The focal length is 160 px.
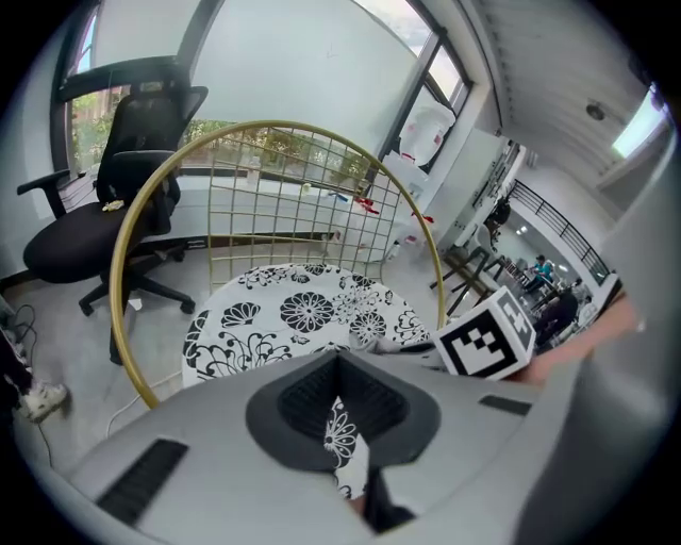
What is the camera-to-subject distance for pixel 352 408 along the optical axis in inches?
3.36

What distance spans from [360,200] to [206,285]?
1.089 meters

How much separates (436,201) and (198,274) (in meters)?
2.518

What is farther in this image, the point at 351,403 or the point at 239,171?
the point at 239,171

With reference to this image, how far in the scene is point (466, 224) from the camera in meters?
2.014

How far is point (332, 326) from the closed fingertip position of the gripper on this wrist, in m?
0.195

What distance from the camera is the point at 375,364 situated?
8.4 cm

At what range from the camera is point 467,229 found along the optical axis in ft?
7.236

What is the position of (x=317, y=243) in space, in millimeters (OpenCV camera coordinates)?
(-173, -251, 1344)

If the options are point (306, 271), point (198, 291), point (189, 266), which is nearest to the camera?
point (306, 271)

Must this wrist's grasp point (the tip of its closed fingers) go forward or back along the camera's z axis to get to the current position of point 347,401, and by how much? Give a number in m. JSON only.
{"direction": "back", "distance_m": 0.019}

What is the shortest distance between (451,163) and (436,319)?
1.923m

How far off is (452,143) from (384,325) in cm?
252.4

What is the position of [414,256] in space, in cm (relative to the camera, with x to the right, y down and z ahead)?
(95.6, -20.9, 189.2)

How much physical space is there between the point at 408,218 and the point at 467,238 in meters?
2.286

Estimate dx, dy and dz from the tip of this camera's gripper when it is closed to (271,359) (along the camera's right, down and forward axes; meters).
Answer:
(-0.101, 0.069, 0.091)

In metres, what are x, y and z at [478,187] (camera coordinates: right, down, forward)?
(1.693, -1.026, 1.439)

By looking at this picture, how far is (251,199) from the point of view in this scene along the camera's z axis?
2.736 feet

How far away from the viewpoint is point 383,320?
0.325 metres

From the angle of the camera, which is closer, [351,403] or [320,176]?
[351,403]

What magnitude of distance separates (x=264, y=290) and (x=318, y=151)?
4.507ft

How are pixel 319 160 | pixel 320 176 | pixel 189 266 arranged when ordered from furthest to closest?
pixel 320 176 > pixel 319 160 > pixel 189 266

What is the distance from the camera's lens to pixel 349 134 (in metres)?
1.139

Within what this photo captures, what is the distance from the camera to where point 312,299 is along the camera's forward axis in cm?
31.9

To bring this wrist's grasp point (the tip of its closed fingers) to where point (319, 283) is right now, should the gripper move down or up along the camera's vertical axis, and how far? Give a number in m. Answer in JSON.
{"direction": "up", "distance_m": 0.029}

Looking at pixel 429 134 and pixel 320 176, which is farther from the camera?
pixel 320 176

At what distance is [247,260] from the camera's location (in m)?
0.935
